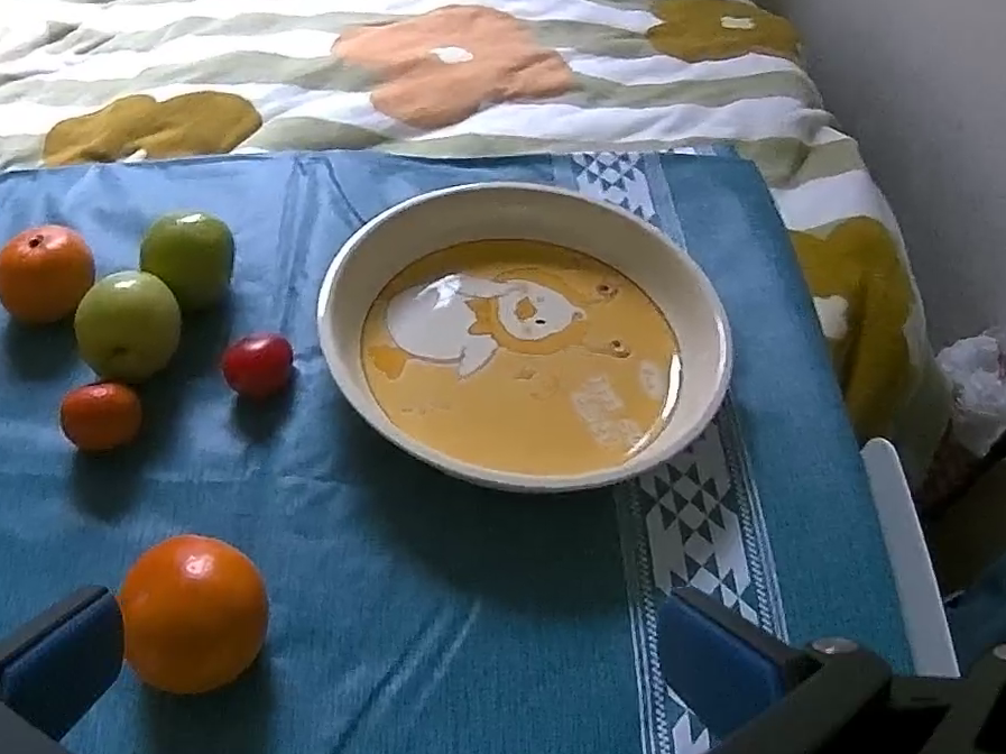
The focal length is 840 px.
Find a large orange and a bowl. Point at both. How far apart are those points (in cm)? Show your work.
Large orange: pixel (194, 596), depth ~ 28.5 cm
Bowl: pixel (474, 211), depth ~ 45.4 cm
Gap across the image ~ 20.9 cm
Depth gap = 45.4 - 28.5 = 16.9 cm
Distance = sqrt(gap across the image**2 + depth gap**2) = sqrt(20.9**2 + 16.9**2) = 26.9 cm
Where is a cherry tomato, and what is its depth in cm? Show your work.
Pixel: (257, 368)
Edges: (221, 366), (292, 366)
Size in the image = 292 - 221 = 71 px
Actual size ~ 3.4 cm
Depth = focal length * actual size / size in the image = 840 * 3.4 / 71 = 40.2 cm
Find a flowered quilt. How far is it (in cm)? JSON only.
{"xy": [406, 34], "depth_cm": 98.5}
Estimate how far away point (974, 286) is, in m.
0.831
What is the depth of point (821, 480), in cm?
35.6
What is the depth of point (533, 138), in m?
0.859
